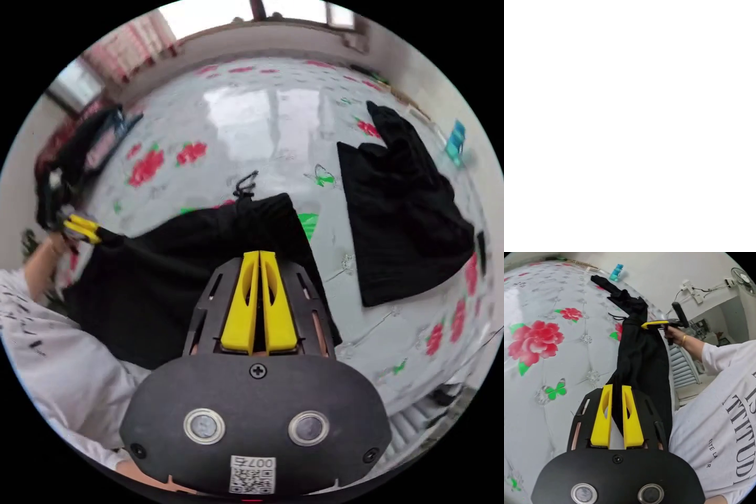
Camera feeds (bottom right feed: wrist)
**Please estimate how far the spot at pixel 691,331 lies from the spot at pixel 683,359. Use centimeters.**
About 147.5 cm, straight-line.

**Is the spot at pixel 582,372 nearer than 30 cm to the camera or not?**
Yes.

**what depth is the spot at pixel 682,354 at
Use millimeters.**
Its depth is about 1197 mm.

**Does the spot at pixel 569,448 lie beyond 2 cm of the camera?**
Yes.

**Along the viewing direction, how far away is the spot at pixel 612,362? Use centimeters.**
Depth: 26.1 cm.

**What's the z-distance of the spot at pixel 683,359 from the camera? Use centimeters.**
Maybe 123.7 cm.

